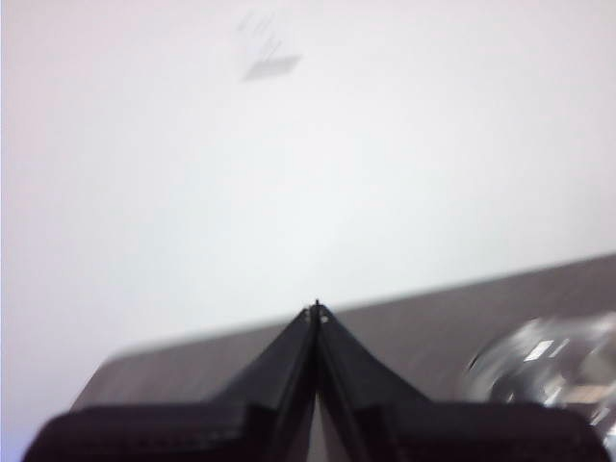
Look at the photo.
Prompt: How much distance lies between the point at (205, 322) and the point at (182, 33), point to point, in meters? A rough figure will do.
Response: 0.51

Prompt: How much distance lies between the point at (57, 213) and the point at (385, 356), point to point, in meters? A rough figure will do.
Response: 0.60

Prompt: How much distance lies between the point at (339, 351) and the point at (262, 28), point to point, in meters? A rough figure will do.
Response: 0.71

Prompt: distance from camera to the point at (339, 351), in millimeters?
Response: 99

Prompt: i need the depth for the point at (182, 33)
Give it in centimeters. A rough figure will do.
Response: 70

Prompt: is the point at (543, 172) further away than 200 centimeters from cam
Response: nope

